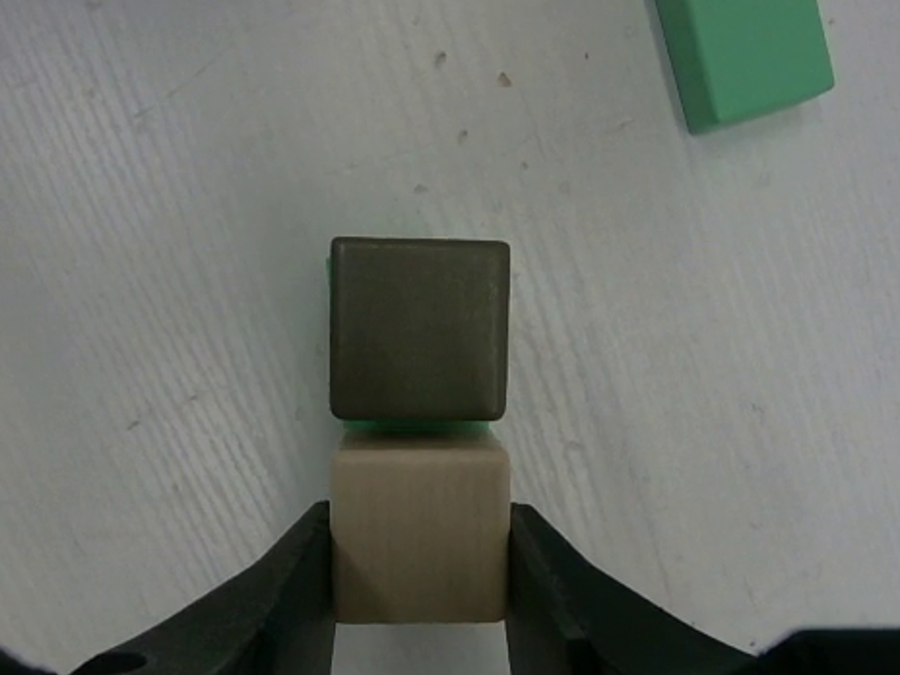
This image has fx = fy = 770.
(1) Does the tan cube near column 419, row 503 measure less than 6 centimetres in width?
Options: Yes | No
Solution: Yes
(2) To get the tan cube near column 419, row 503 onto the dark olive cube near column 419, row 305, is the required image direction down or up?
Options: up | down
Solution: up
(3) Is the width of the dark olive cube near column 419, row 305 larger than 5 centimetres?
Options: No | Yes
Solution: No
